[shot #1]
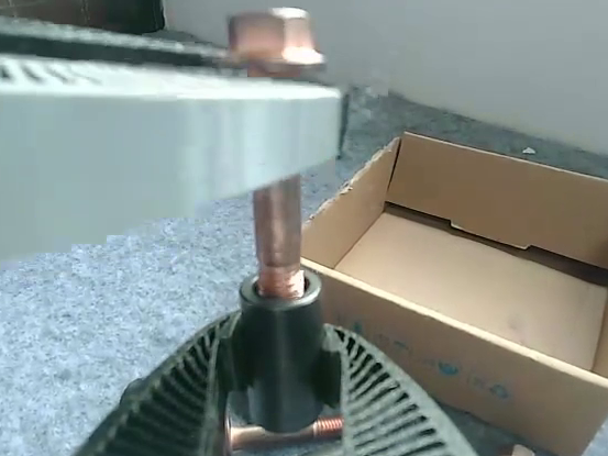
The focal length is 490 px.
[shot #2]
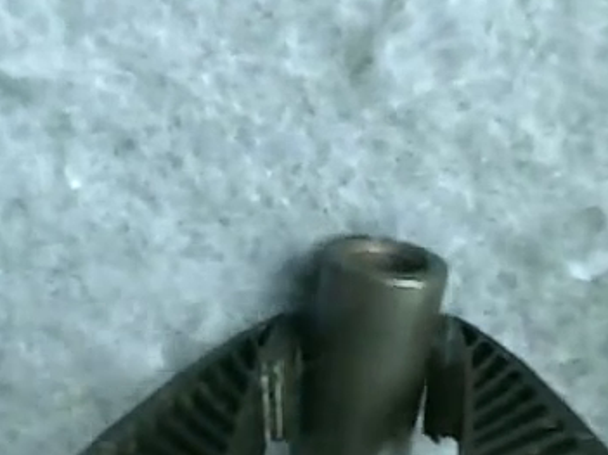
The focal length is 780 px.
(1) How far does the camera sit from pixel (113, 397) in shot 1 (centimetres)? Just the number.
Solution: 24.2
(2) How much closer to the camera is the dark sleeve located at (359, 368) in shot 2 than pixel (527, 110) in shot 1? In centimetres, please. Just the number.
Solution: 34.2
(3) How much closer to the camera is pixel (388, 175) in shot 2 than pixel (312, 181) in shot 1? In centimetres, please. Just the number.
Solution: 28.0
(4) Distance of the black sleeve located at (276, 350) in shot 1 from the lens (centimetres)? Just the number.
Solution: 10.7
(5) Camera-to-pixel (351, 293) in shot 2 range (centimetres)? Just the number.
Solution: 10.4
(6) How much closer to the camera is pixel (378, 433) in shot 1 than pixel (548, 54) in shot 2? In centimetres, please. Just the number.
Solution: 2.2
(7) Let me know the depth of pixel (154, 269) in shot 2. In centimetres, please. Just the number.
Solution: 11.9
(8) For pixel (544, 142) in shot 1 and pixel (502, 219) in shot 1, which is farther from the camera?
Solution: pixel (544, 142) in shot 1
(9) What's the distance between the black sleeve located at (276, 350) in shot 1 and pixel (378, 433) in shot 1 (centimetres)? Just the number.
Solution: 3.0
